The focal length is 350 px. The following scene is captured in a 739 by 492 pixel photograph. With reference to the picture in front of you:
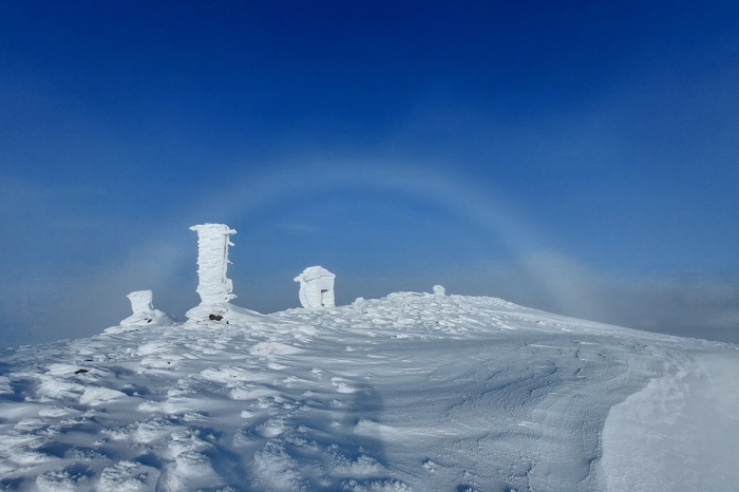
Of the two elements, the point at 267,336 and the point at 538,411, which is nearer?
the point at 538,411

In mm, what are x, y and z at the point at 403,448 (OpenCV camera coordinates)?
(363, 2141, 3738)

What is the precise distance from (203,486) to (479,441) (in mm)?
2773

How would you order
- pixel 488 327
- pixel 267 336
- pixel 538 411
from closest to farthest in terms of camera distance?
pixel 538 411 → pixel 267 336 → pixel 488 327

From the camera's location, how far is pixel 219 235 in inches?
645

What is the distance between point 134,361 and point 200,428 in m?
3.55

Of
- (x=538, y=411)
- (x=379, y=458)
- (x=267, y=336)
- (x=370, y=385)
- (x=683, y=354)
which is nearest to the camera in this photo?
(x=379, y=458)

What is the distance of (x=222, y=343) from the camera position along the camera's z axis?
8883 millimetres

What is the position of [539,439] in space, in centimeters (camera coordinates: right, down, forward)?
(193, 219, 399)

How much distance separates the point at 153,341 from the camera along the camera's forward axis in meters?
8.52

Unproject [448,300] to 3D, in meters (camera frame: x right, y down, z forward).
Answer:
(5.21, 3.60, 23.38)

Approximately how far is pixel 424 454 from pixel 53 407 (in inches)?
170

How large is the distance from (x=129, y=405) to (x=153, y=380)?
3.90 feet

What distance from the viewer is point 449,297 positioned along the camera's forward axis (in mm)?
25734

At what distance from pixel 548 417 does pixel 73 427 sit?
547 cm

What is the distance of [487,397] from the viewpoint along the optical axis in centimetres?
518

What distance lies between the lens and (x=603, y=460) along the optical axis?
142 inches

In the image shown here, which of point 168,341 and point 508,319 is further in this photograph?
point 508,319

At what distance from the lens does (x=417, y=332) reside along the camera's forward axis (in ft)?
40.2

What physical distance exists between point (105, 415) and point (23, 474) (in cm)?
117

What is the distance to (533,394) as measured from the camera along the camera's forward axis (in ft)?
17.1

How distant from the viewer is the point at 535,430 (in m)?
4.19

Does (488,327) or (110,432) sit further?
(488,327)
